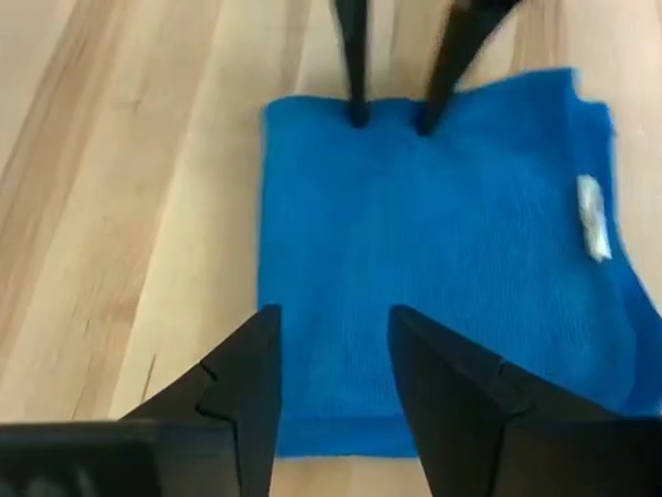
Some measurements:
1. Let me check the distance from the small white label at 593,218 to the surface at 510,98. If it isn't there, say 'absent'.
The direct distance between the small white label at 593,218 and the surface at 510,98 works out to 66 mm.
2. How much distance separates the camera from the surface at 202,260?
Along the camera's viewing axis, the surface at 202,260 is 184 mm out.
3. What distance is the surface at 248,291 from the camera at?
From the viewpoint of this photo, the surface at 248,291 is 180 mm away.
